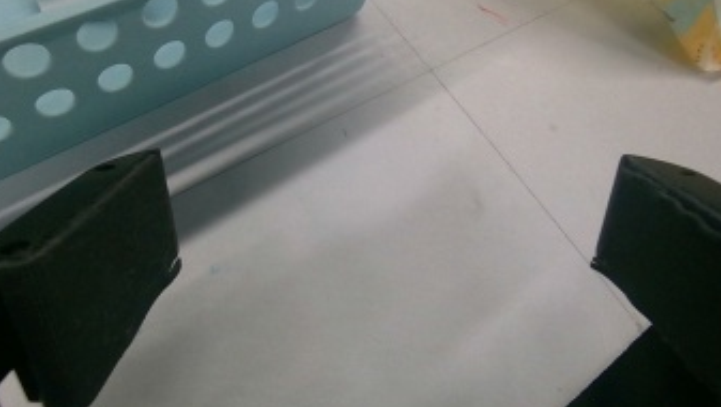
1. Measured from the camera, is point 349,255 farther than point 103,292?
yep
2. depth from camera for point 227,123
[cm] A rough figure will do. Leave out the unit.
14
3. How far does the camera sit from point 448,153? [cm] A rough figure will do. Leave out the unit.
15
4. Find the distance between point 212,151 and the camera. [cm] A rough figure will do. Leave out the unit.
14
